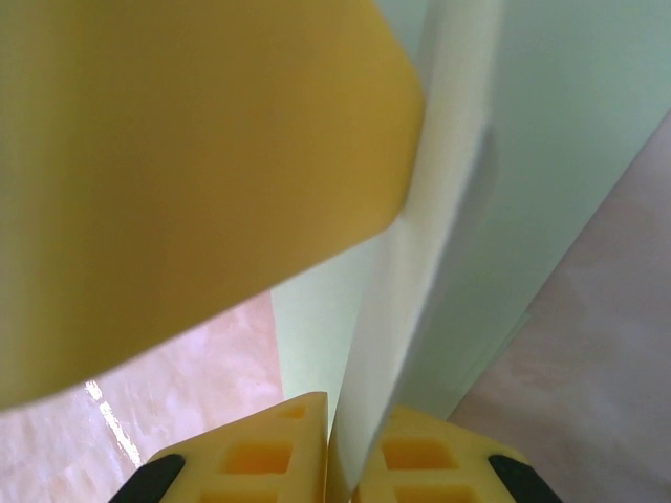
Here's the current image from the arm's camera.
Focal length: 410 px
**Which is closer: the spot at (299, 438), the spot at (135, 400)?**
the spot at (299, 438)

**Any idea how far the spot at (596, 312) is from the spot at (299, 438)?**
2.3 inches

**Find the distance between the spot at (475, 425) and the camera.**
3.5 inches

**Range to the spot at (620, 123)?**
2.9 inches

**Guess how far the spot at (632, 240) is from the lens.**
2.9 inches

**Would you say the spot at (613, 46) sits under 2 inches away from the camera? Answer yes or no.**
no

